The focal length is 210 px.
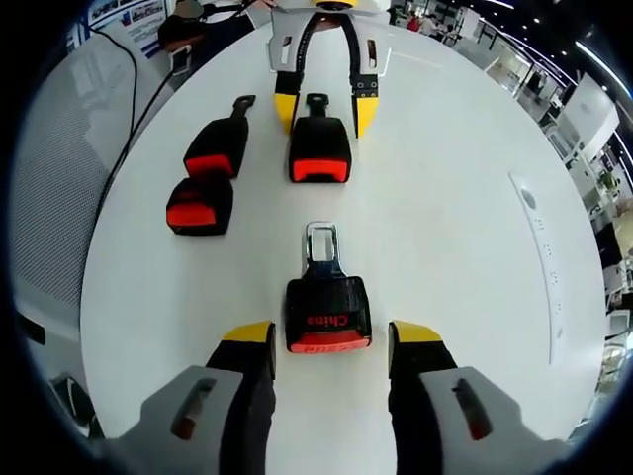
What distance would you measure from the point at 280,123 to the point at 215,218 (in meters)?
0.140

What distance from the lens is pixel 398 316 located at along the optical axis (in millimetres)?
136

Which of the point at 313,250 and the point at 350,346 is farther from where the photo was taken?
the point at 313,250

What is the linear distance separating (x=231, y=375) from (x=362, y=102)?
0.217 metres

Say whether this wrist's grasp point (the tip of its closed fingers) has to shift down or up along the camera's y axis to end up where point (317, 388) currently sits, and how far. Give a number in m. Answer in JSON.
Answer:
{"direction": "down", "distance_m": 0.039}

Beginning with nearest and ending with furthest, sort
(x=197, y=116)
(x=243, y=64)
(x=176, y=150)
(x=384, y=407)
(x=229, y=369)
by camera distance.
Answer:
(x=229, y=369)
(x=384, y=407)
(x=176, y=150)
(x=197, y=116)
(x=243, y=64)

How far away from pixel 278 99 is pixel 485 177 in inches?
10.50

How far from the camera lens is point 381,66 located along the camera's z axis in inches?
5.37

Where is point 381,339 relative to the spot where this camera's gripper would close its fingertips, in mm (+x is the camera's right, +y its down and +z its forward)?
(36, 10, 3)

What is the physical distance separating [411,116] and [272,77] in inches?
8.93

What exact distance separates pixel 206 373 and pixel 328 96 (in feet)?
1.004

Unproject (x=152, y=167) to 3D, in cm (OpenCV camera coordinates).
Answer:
(-20.2, -8.1, 17.8)

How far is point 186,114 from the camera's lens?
0.730ft

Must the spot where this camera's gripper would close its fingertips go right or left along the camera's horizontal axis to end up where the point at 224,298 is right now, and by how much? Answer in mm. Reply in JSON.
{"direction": "left", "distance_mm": 74}

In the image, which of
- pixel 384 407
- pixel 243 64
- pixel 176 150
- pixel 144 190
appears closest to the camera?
pixel 384 407

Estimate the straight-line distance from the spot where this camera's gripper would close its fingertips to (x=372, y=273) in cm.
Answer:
5.2

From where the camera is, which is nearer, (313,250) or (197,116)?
(313,250)

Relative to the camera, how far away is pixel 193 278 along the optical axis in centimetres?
13.5

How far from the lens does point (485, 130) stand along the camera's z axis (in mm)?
266

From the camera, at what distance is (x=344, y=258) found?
15.2 cm

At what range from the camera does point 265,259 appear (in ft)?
0.482

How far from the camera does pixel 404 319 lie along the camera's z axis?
136 millimetres

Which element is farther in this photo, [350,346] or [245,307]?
[245,307]

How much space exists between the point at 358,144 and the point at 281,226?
4.75 inches

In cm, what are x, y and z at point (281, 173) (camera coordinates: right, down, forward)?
(-3.7, -5.6, 18.0)

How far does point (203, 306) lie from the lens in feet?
0.418

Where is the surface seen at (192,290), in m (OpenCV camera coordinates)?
(-0.097, 0.041, 0.131)
